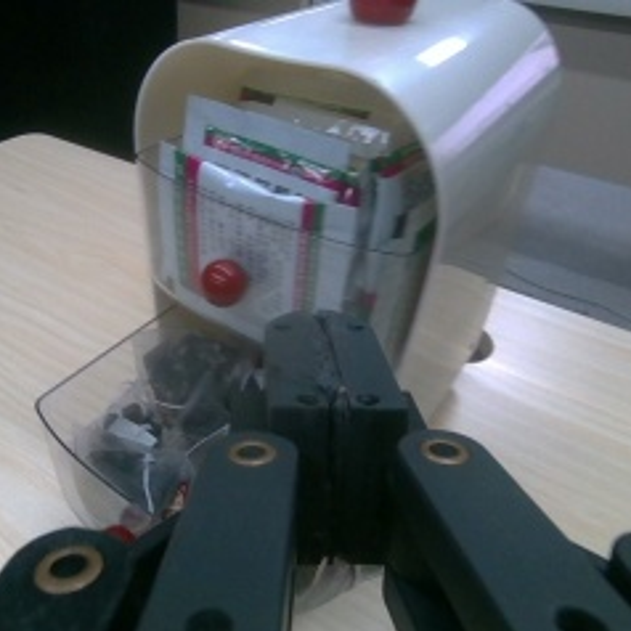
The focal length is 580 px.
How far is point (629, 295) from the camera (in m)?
1.539
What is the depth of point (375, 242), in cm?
18.1
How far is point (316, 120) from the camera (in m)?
0.206
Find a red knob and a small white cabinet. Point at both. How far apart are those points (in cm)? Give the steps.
Red knob: at (224, 282), depth ≈ 20.2 cm
Small white cabinet: at (470, 91), depth ≈ 18.8 cm
Difference in the image plane ≈ 10.2 cm
Depth difference = 20.2 − 18.8 = 1.4 cm
Total distance = √(difference in the image plane² + depth difference²) = √(10.2² + 1.4²) = 10.3 cm
